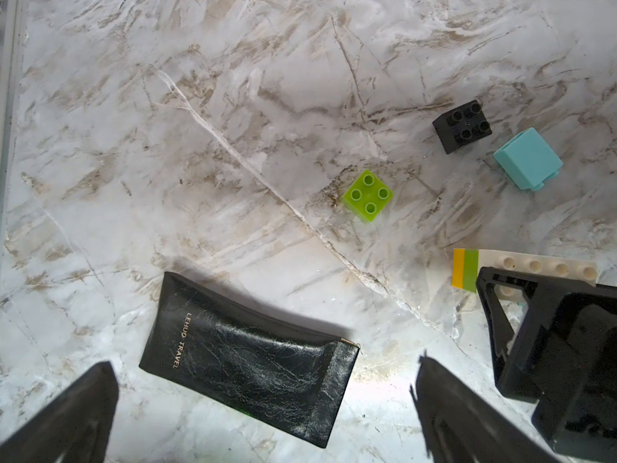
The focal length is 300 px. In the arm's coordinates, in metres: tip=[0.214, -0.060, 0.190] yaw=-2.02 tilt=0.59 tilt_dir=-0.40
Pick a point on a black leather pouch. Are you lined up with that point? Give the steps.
Black leather pouch: at (272, 368)
Where the gripper would land: (272, 288)
Offset right in the image: about 0.000 m
Offset up in the image: about -0.059 m
Image right, in the arm's axes = (cos(yaw), sin(yaw)) = (cos(-2.02), sin(-2.02)) = (-0.434, -0.901)
Image up, in the arm's axes = (-sin(yaw), cos(yaw)) = (0.901, -0.434)
Move = offset right * image right + offset up * image up = 0.000 * (-0.434, -0.901) + (-0.059) * (0.901, -0.434) = (-0.053, 0.026) m
Goal = tip + move = (0.214, -0.060) + (-0.053, 0.026) = (0.161, -0.034) m
Distance to move = sqrt((-0.053)^2 + 0.026^2) = 0.059 m
Lined up (within 0.02 m)? 0.059 >= 0.02, so no
